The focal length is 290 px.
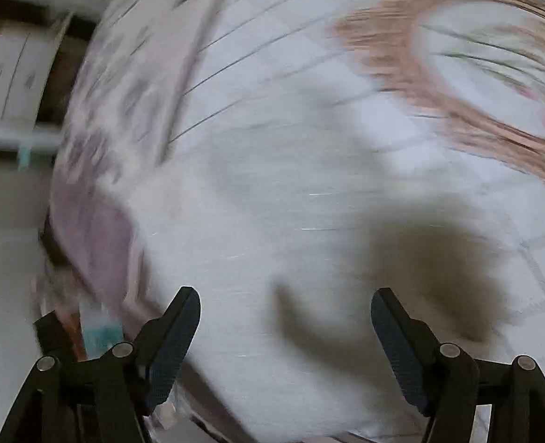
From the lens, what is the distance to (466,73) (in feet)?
0.36

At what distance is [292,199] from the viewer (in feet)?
0.56

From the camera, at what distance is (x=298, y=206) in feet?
0.56

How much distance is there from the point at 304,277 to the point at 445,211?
0.09 meters

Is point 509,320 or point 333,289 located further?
point 333,289

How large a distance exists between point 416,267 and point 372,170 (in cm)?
5.5

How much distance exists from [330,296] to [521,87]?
15.7 centimetres

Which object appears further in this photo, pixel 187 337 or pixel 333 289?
pixel 333 289

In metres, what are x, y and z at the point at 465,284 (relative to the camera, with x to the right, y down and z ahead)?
(0.094, 0.032, 0.117)

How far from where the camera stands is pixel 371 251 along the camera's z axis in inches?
5.75

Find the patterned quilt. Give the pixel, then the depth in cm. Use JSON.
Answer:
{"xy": [498, 53], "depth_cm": 9.7}

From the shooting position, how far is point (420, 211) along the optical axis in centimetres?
13.1

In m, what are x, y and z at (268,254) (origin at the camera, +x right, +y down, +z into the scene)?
(-0.003, 0.021, 0.182)

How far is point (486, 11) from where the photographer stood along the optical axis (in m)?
0.10

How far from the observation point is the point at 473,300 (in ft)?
0.38

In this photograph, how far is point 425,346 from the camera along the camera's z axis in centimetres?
7.1

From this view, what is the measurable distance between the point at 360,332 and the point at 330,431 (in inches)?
3.12

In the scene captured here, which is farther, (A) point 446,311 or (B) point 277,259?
(B) point 277,259
